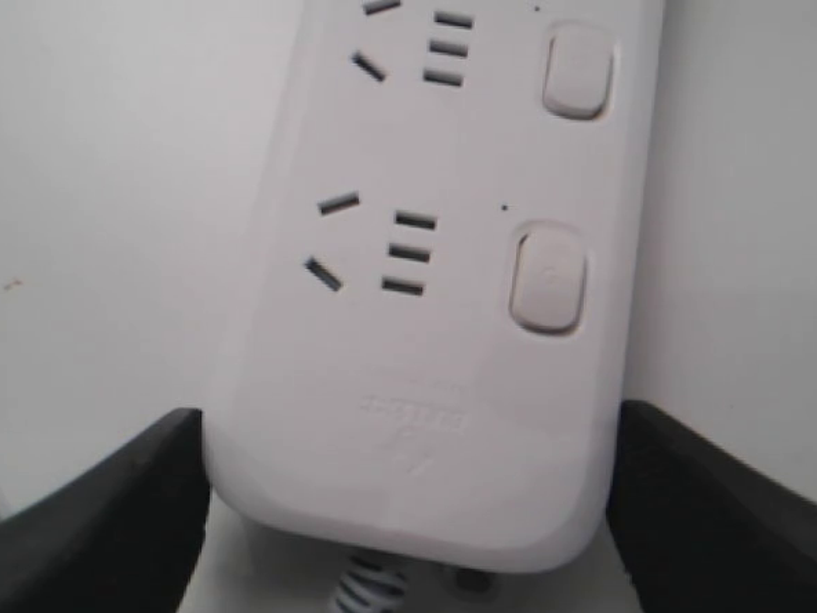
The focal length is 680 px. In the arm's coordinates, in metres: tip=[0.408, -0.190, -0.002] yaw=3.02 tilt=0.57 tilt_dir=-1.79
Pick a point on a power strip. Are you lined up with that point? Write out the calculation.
Power strip: at (432, 347)
Spot straight below the gripper: (411, 481)
Offset right in the image ≈ 0.002 m
Offset up in the image ≈ 0.022 m
Image right, in the arm's axes = (cos(yaw), sin(yaw)) = (cos(3.02), sin(3.02)) = (-0.993, 0.121)
Image up, in the arm's axes = (-sin(yaw), cos(yaw)) = (-0.121, -0.993)
Move = offset right × image right + offset up × image up = 0.002 × (-0.993, 0.121) + 0.022 × (-0.121, -0.993) = (-0.005, -0.022) m
Goal = tip + move = (0.408, -0.190) + (-0.005, -0.022) = (0.403, -0.212) m
Distance to move = √((-0.005)² + (-0.022)²) = 0.023 m
Lined up (within 0.02 m)? 0.023 ≥ 0.02, so no
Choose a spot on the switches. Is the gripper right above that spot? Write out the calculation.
Switches: at (549, 276)
Spot straight below the gripper: (411, 481)
Offset right in the image ≈ 0.023 m
Offset up in the image ≈ 0.035 m
Image right, in the arm's axes = (cos(yaw), sin(yaw)) = (cos(3.02), sin(3.02)) = (-0.993, 0.121)
Image up, in the arm's axes = (-sin(yaw), cos(yaw)) = (-0.121, -0.993)
Move = offset right × image right + offset up × image up = 0.023 × (-0.993, 0.121) + 0.035 × (-0.121, -0.993) = (-0.027, -0.032) m
Goal = tip + move = (0.408, -0.190) + (-0.027, -0.032) = (0.381, -0.222) m
Distance to move = √((-0.027)² + (-0.032)²) = 0.042 m
Lined up (within 0.02 m)? 0.042 ≥ 0.02, so no
